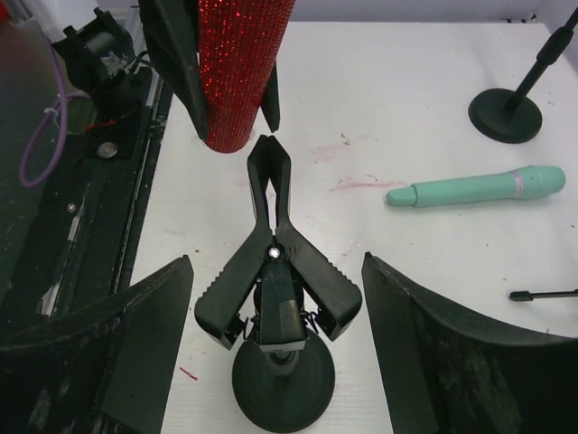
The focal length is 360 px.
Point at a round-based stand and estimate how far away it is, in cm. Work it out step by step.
Pixel: (282, 404)
Opposite edges: (234, 391), (334, 376)
Size in pixels = √((334 − 234)² + (391 − 376)²) = 101 px
Physical size ≈ 10.6 cm
Depth = focal length × physical size / size in pixels = 360 × 10.6 / 101 = 37.8 cm
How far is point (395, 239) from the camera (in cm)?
46.3
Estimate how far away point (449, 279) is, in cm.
43.5
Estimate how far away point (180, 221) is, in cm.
47.6
